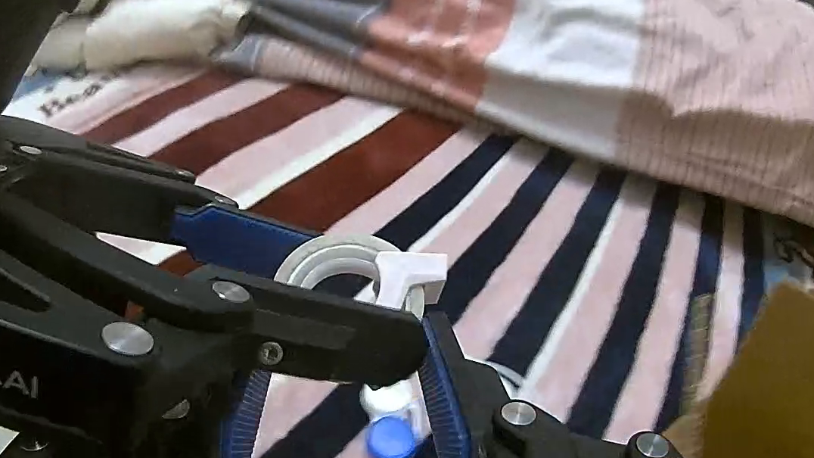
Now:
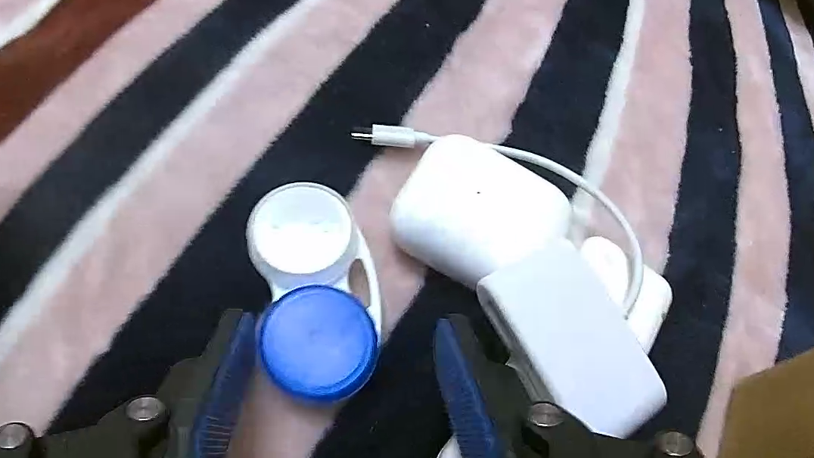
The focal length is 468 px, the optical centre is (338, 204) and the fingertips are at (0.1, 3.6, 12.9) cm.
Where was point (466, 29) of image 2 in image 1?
[478, 294]
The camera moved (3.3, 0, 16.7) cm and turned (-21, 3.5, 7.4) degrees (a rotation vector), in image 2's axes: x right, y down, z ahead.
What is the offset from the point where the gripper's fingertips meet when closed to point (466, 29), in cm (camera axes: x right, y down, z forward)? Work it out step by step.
Match in image 1: (478, 294)
Lens distortion: too large to triangulate
Estimated depth ≈ 18.2 cm
Right of the camera ≈ 5.4 cm
Down from the camera ≈ -7.4 cm
From the fingertips = (right, down, depth) − fingertips = (5.4, -7.4, 18.2) − (0.1, 3.6, 12.9) = (5.3, -11.0, 5.3) cm
Between the fingers? no
